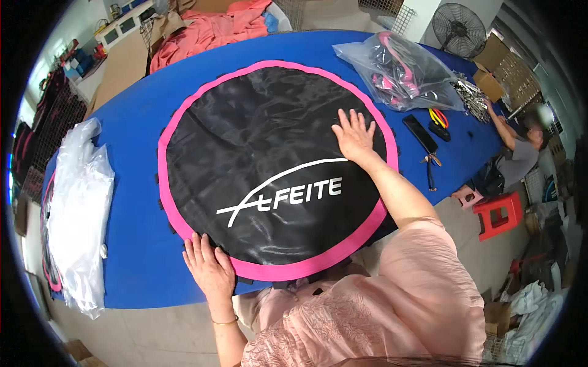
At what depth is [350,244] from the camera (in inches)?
16.39

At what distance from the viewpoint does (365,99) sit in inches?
23.62

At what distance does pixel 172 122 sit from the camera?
1.614 ft

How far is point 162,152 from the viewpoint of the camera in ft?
1.45

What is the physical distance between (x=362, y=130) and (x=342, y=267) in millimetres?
411

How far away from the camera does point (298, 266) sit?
1.306ft

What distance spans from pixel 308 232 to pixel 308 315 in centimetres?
21.9

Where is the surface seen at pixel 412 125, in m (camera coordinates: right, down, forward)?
(0.496, -0.253, 0.709)

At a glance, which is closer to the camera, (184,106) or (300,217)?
(300,217)

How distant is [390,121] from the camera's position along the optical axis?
1.911 ft

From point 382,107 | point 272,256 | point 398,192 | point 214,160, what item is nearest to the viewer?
point 398,192

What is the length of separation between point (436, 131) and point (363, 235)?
0.54 metres

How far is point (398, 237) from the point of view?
0.31m

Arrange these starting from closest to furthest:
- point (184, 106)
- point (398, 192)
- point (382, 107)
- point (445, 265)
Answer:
point (445, 265)
point (398, 192)
point (184, 106)
point (382, 107)

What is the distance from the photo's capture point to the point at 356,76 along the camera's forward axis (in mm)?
656

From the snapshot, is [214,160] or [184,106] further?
[184,106]

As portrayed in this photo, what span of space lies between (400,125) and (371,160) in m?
0.27

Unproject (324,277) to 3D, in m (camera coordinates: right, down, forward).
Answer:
(0.061, 0.246, 0.442)

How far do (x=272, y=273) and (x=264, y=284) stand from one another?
0.120ft

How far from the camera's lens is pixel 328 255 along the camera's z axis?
406 mm

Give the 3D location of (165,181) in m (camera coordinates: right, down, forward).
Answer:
(-0.380, -0.001, 0.431)

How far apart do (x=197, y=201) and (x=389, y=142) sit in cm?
57.8

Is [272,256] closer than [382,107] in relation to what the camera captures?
Yes
